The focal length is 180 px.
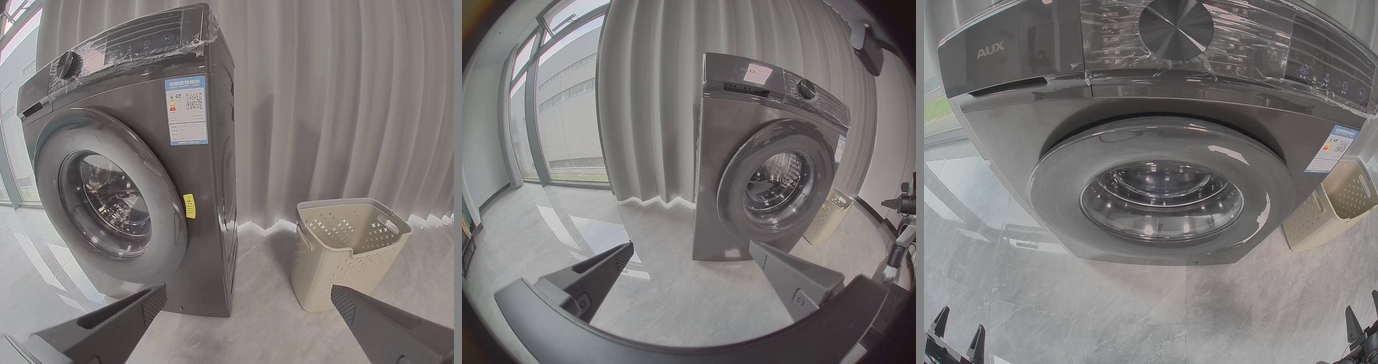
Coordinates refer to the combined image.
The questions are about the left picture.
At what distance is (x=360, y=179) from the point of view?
0.820 meters

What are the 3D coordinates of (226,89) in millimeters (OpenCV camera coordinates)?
(-5, -213, 391)

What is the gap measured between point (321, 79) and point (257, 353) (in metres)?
1.084

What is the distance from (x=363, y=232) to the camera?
616 millimetres

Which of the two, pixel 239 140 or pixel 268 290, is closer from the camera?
pixel 268 290

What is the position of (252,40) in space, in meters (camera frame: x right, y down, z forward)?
(0.096, -0.606, 0.642)

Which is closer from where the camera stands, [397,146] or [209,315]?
[209,315]

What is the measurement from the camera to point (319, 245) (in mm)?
400

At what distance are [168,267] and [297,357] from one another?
0.490 metres

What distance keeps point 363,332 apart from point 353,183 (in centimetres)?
99.4

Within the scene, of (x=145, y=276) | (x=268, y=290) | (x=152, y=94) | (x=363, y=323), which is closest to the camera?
(x=363, y=323)

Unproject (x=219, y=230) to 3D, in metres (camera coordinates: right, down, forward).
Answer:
(-0.016, 0.102, 0.364)

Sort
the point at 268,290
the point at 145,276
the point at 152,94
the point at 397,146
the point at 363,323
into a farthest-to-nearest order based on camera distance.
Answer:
the point at 397,146, the point at 268,290, the point at 145,276, the point at 152,94, the point at 363,323

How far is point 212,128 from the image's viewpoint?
0.289m

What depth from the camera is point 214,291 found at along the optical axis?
1.475ft

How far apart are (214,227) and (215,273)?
0.149m

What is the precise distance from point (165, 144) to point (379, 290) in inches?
36.96

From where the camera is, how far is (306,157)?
0.835 metres

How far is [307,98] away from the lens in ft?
2.405

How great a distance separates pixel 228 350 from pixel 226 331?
70 mm

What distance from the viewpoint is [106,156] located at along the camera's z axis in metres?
0.327

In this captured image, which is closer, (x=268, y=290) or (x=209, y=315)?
(x=209, y=315)

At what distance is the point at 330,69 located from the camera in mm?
627
